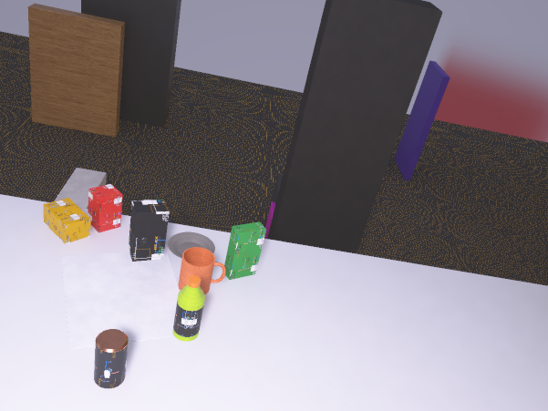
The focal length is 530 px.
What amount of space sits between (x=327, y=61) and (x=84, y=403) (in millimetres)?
1670

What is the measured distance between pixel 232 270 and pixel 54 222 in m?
0.533

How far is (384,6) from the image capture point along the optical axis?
85.15 inches

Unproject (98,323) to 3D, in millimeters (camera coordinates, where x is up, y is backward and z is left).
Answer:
(-288, -1303, 428)

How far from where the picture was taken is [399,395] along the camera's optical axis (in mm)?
1304

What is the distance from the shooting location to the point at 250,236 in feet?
4.890

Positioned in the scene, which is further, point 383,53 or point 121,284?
point 383,53

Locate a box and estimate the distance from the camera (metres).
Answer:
[105, 208], 1.575 metres

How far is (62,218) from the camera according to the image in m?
1.524

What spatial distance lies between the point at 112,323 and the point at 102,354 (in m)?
0.219

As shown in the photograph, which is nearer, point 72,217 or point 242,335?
point 242,335

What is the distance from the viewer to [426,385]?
1.351 metres

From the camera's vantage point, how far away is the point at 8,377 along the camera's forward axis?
112.5 cm

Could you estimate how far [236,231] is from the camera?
1.471 meters

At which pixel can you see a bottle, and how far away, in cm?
(189, 311), 125.8 cm

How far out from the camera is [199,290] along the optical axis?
4.129 feet

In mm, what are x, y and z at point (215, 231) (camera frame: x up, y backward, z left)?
(-86, -1738, 190)

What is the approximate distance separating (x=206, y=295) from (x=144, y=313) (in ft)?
0.596

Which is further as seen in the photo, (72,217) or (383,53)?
(383,53)
